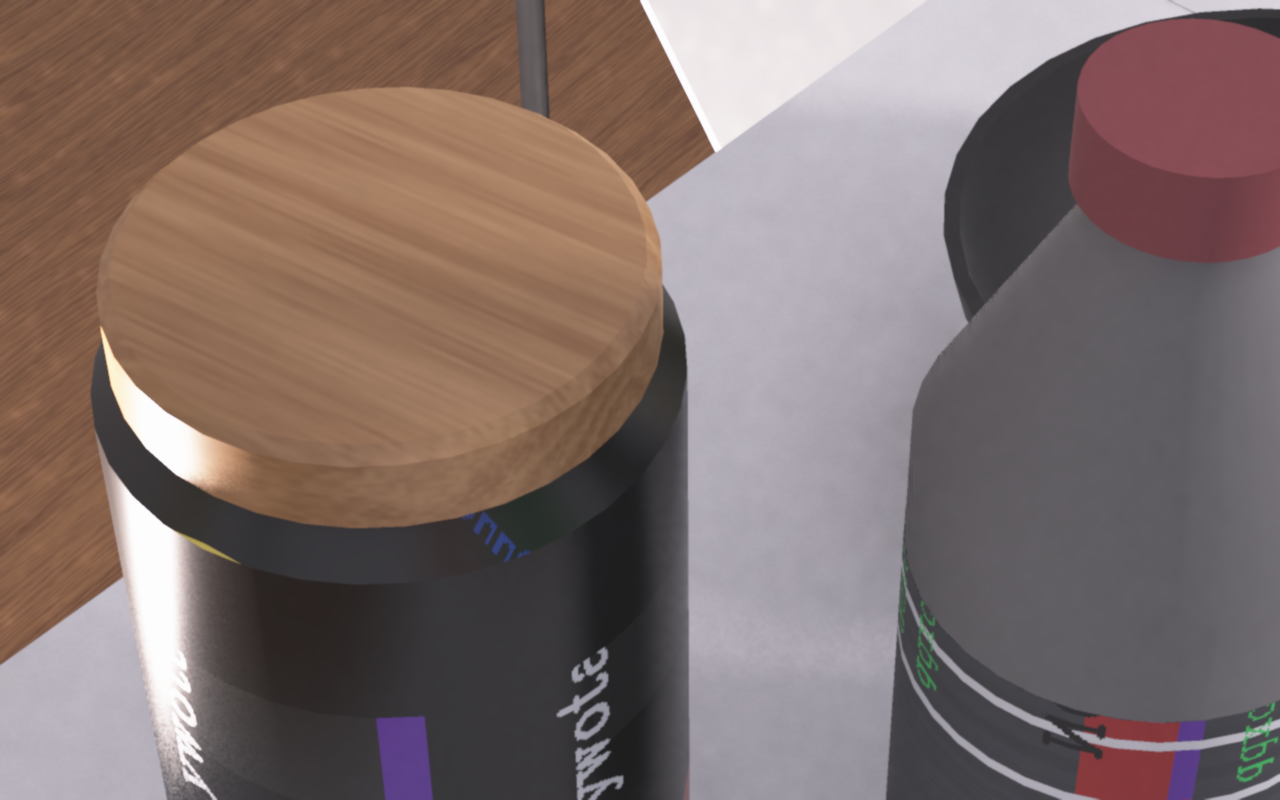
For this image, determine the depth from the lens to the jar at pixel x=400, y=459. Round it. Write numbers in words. thirty-eight centimetres
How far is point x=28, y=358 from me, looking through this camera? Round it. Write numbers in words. two hundred fifty-eight centimetres
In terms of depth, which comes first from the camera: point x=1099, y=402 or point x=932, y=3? point x=1099, y=402
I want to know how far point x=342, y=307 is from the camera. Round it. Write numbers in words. forty centimetres
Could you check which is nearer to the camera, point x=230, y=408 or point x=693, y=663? point x=230, y=408
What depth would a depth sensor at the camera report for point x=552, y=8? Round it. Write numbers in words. two hundred ninety-two centimetres
